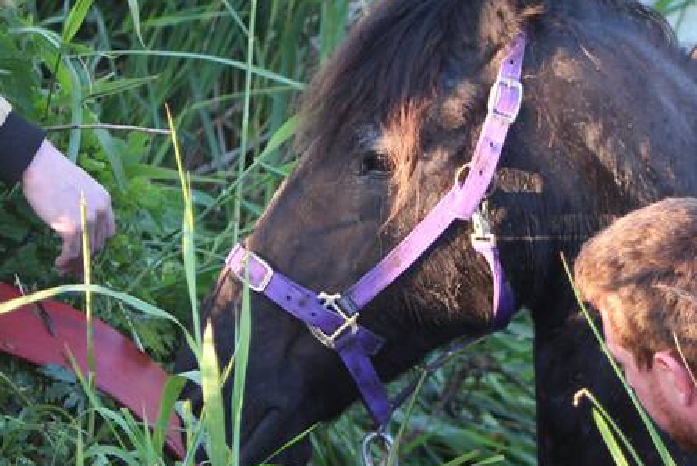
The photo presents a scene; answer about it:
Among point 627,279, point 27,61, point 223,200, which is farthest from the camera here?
point 223,200

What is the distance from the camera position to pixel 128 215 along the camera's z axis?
622 cm

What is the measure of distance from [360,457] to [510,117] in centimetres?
118

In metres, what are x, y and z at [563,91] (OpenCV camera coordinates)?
(0.33, -0.22, 5.78)

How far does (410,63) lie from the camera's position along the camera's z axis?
5.79m

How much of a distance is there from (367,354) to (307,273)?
0.55 ft

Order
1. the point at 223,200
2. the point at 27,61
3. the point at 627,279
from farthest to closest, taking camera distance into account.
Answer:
the point at 223,200 → the point at 27,61 → the point at 627,279

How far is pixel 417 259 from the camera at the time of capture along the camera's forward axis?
5.84 metres

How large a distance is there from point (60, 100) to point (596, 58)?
0.89 metres

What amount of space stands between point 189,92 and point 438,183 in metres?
2.83

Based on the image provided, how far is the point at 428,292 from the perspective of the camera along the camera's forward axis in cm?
591

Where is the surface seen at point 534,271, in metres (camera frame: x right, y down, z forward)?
(0.29, 0.06, 5.90)

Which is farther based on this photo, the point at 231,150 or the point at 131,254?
the point at 231,150

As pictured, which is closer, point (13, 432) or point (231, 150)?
point (13, 432)

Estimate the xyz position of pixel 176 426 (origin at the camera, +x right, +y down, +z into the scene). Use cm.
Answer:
(-26, 29, 566)

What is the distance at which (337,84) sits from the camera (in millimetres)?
5901

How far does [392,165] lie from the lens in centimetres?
588

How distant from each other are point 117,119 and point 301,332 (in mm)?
1749

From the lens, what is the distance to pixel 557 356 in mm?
6054

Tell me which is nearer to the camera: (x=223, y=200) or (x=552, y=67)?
(x=552, y=67)

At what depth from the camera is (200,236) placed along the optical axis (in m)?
7.17

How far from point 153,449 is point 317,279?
4.07 ft

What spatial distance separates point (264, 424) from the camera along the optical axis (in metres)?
6.03
